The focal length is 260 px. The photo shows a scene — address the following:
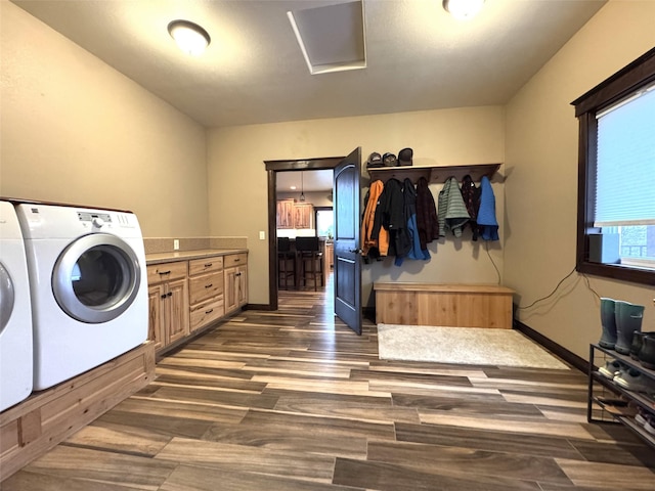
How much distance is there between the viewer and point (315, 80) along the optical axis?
95.5 inches

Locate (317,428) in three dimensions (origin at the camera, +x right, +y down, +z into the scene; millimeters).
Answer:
(-50, 936, 1312)

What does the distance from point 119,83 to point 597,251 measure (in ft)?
13.3

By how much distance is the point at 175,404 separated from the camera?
1.51m

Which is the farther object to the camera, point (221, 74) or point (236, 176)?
point (236, 176)

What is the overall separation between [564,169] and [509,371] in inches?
64.7

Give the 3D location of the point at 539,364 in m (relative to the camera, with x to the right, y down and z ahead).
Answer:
(1.61, 0.91, 1.94)

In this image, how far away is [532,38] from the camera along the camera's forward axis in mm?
1912

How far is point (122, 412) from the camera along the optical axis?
1.44 metres

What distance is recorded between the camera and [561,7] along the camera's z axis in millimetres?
1657

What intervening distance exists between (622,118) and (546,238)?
100cm

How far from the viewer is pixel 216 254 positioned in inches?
107

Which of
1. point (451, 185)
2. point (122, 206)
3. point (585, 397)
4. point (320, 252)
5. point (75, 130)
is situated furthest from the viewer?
point (320, 252)

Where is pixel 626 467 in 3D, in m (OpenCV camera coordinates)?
(1.25, 0.93, 1.07)

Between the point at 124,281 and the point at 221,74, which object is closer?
the point at 124,281

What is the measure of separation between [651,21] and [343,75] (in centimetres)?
191

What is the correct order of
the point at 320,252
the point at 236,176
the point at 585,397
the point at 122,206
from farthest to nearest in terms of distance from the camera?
the point at 320,252, the point at 236,176, the point at 122,206, the point at 585,397

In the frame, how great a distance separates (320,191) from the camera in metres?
7.85

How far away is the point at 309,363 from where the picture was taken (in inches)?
78.7

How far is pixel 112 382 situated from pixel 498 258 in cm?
367

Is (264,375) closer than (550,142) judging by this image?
Yes

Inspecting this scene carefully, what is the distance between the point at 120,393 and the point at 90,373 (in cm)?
26

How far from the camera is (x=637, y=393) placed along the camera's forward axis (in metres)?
1.14
